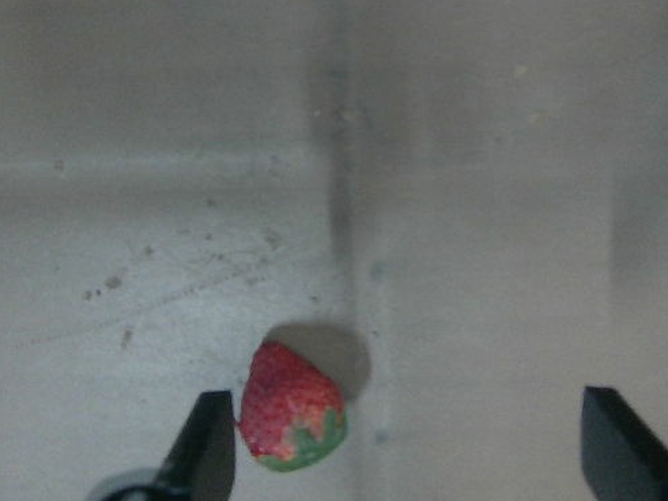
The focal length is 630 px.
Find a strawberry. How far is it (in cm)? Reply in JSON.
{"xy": [289, 409], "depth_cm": 18.5}
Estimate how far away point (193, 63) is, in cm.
18.1
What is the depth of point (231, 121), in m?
0.185
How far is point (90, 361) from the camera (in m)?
0.206
